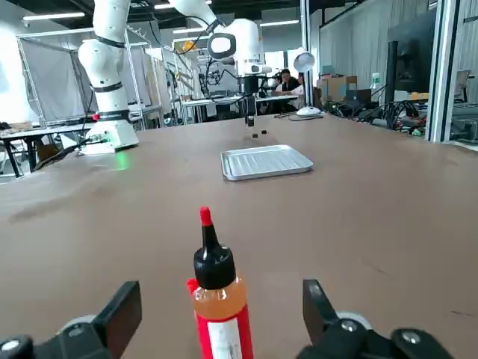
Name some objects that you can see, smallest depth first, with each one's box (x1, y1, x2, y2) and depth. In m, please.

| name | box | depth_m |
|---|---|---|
| small black object | [193, 207, 237, 290] | 0.153 |
| orange sauce bottle | [187, 207, 253, 359] | 0.156 |
| silver metal tray | [221, 145, 313, 181] | 0.727 |
| black monitor | [388, 9, 436, 93] | 1.241 |

